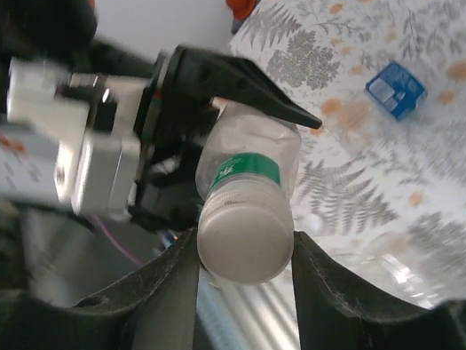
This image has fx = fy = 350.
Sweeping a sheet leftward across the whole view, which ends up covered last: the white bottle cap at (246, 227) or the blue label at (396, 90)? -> the white bottle cap
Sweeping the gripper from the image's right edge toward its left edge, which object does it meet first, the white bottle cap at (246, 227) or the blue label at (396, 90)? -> the blue label
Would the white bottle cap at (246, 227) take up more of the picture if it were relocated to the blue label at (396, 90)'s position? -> no
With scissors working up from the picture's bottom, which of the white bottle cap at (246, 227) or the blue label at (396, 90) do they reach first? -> the white bottle cap
